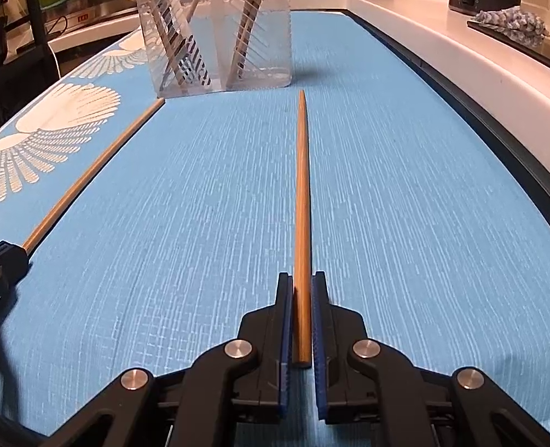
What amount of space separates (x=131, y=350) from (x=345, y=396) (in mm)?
85

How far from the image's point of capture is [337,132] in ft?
0.742

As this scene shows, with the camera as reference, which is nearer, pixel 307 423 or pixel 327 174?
pixel 307 423

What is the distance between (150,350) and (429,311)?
0.108m

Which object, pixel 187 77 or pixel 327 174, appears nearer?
pixel 327 174

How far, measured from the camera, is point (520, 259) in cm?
13.1

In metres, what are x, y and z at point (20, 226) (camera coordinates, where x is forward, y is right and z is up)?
(0.177, -0.170, -0.005)

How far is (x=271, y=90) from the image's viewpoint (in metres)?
0.294

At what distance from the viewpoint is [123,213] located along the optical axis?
0.175 m

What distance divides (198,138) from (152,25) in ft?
0.476

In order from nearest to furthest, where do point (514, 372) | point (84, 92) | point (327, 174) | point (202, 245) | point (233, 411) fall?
point (233, 411)
point (514, 372)
point (202, 245)
point (327, 174)
point (84, 92)

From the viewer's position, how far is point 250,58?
0.947ft

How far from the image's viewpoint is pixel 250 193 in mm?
180

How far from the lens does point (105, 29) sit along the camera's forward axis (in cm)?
67.3

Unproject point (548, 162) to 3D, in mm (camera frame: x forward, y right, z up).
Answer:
(147, 160, 34)

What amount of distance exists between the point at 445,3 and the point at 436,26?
1.808ft

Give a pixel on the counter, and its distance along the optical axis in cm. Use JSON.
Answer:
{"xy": [493, 65], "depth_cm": 19.0}

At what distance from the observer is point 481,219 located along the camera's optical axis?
154mm
